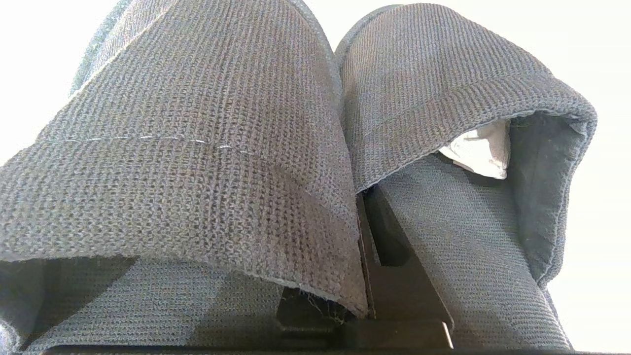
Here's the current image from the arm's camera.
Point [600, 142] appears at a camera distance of 46 cm.
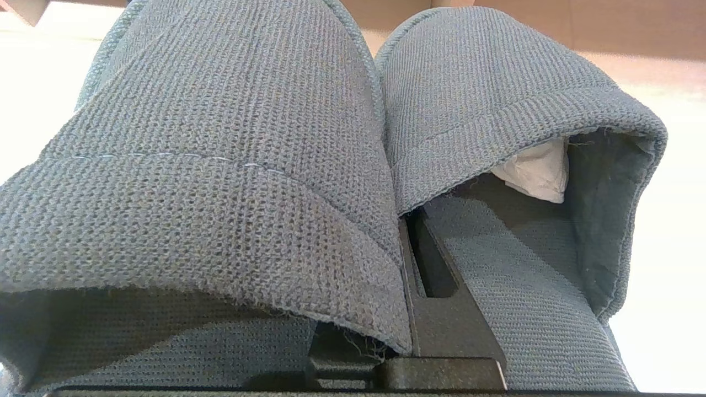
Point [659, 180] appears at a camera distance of 69 cm.
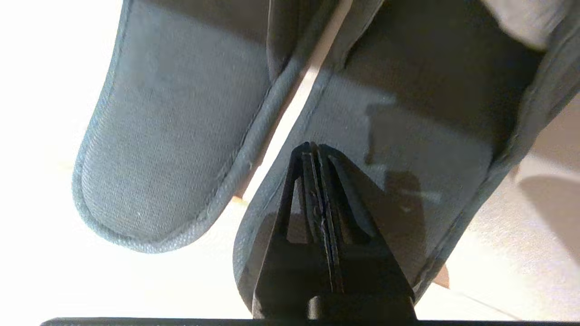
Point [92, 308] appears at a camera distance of 23 cm.
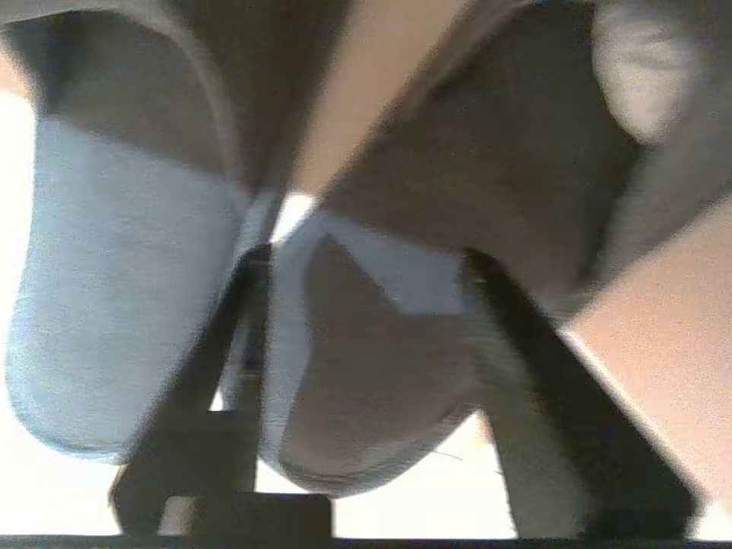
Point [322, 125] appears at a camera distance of 16 cm.
